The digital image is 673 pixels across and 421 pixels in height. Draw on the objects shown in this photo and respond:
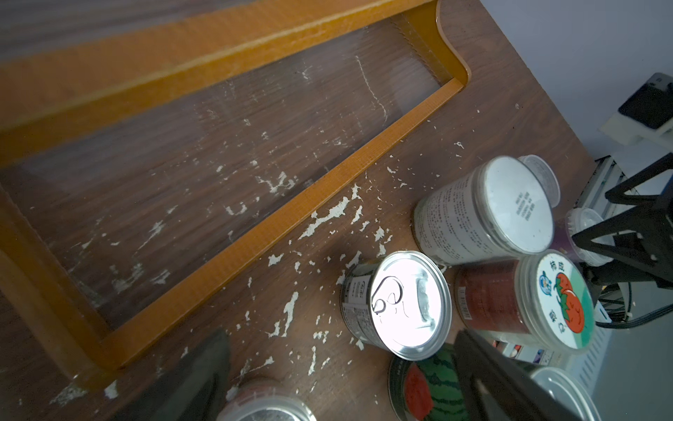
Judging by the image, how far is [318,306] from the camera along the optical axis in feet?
0.707

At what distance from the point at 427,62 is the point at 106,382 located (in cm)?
46.9

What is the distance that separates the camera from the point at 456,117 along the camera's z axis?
0.367m

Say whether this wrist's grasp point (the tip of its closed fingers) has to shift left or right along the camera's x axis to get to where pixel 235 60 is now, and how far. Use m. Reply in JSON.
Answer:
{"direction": "left", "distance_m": 0.034}

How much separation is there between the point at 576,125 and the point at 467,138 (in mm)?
371

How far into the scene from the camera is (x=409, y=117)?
300 mm

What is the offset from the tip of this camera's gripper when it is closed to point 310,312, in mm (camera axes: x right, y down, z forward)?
(-26, 37, 116)

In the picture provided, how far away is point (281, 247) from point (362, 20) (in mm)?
171

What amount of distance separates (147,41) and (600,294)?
559mm

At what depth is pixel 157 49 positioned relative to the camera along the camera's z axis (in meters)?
0.068

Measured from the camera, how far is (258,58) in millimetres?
83

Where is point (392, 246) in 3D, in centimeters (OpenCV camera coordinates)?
(5.9, 4.0, 26.1)

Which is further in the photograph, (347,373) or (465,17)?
(465,17)

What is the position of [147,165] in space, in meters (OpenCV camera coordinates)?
(-0.160, -0.033, 0.197)

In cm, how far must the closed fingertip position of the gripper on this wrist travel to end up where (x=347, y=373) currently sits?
14.3

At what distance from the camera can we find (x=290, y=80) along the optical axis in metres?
0.272

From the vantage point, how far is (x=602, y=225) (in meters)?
0.242

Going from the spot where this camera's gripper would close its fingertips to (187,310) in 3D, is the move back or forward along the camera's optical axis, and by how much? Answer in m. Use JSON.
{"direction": "forward", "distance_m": 0.067}

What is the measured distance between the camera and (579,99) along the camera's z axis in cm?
50.0

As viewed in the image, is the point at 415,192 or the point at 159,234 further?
the point at 415,192

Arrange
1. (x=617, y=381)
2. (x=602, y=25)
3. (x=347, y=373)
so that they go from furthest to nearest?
(x=602, y=25) > (x=617, y=381) > (x=347, y=373)

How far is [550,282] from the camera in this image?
20.8 centimetres

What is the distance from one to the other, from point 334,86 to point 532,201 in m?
0.239

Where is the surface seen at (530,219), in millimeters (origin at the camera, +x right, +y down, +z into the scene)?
(164, 10, 203)

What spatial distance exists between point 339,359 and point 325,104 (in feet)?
0.826

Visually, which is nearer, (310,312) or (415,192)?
(310,312)

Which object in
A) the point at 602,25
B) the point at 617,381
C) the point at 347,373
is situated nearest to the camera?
the point at 347,373
